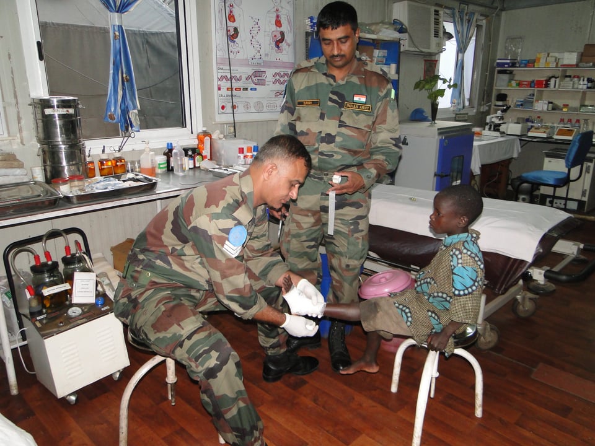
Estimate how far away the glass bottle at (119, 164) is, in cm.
273.6
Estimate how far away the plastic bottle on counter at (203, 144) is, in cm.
314.8
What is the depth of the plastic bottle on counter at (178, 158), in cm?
294.9
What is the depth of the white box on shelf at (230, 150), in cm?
306.0
